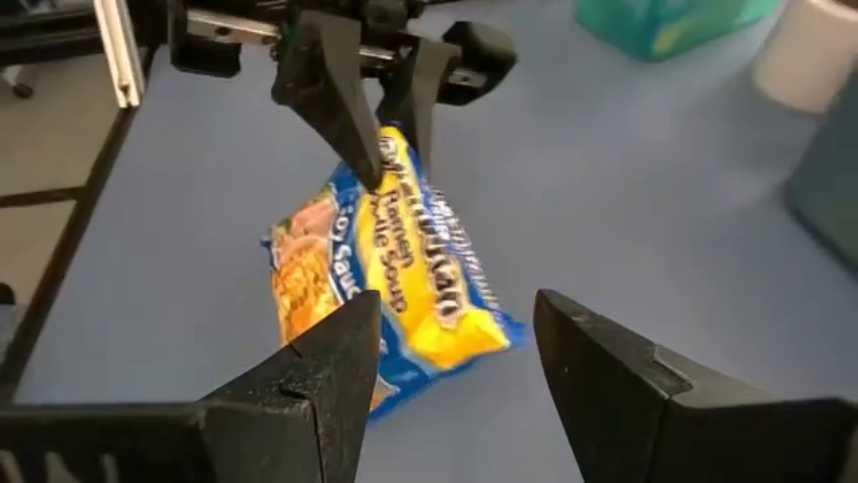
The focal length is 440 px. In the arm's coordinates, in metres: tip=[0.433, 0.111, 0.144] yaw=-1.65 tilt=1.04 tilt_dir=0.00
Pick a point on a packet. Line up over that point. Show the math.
Packet: pixel (401, 290)
Spot straight below the gripper: (484, 455)
Error right in the image ≈ -0.026 m
Error up in the image ≈ 0.038 m
Image right, in the arm's axes = (cos(yaw), sin(yaw)) = (cos(-1.65), sin(-1.65)) = (-0.079, -0.997)
Image up, in the arm's axes = (-sin(yaw), cos(yaw)) = (0.997, -0.079)
Move = error right * image right + error up * image up = -0.026 * (-0.079, -0.997) + 0.038 * (0.997, -0.079) = (0.040, 0.023) m
Target = tip + move = (0.433, 0.111) + (0.040, 0.023) = (0.473, 0.134) m
Length of the move = sqrt(0.040^2 + 0.023^2) = 0.046 m
Lined up before the move (within 0.02 m)? 0.046 >= 0.02, so no
